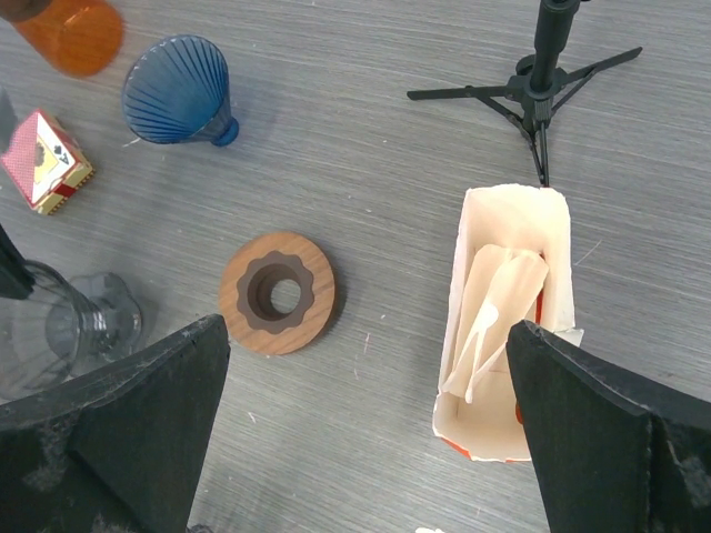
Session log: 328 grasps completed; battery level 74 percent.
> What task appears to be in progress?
A gripper appears to be positioned above a tabletop of assorted objects, possibly to pick one up, although the exact task is not clear.
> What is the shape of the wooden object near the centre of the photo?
It is a round ring with a hole in its middle.
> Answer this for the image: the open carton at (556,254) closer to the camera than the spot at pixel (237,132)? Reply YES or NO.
YES
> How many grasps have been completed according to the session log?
The session log states that 328 grasps have been completed.
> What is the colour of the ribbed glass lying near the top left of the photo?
Blue.
